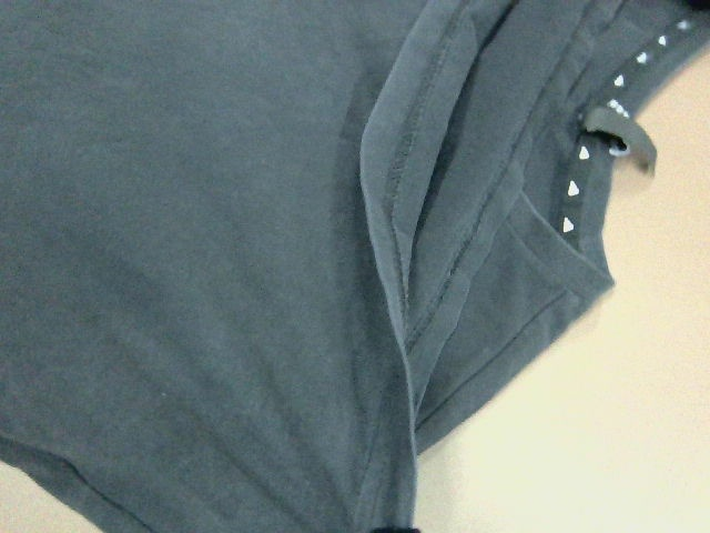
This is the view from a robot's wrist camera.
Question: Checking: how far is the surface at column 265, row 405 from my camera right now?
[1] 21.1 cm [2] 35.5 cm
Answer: 1

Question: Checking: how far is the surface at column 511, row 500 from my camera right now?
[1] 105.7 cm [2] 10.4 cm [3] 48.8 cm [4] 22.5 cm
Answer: 4

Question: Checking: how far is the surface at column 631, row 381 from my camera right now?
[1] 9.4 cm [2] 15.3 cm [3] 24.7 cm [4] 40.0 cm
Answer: 3

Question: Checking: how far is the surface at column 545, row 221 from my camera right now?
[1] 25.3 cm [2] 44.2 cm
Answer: 1

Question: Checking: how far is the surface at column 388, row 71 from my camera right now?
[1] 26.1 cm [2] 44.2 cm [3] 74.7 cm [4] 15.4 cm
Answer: 1

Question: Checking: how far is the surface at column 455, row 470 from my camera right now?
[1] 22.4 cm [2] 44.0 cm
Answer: 1

